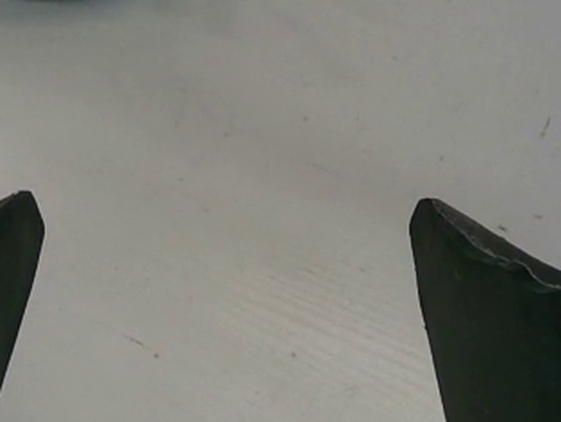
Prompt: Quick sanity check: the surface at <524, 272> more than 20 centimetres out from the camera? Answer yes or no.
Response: no

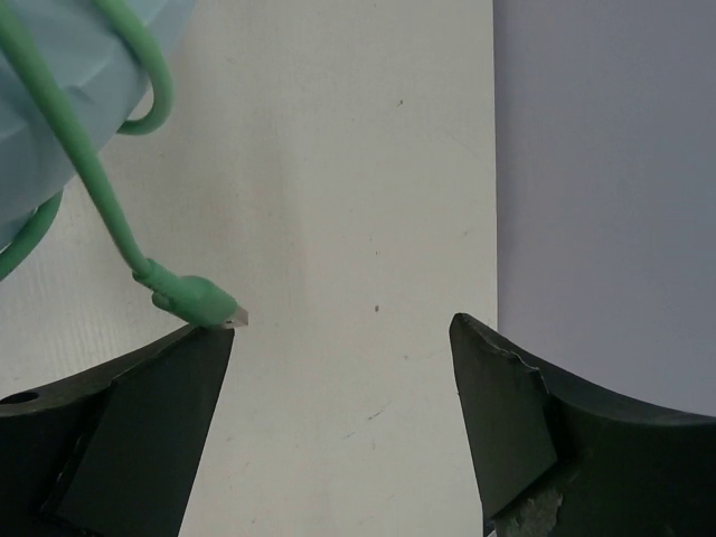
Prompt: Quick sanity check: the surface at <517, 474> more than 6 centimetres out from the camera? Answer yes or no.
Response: yes

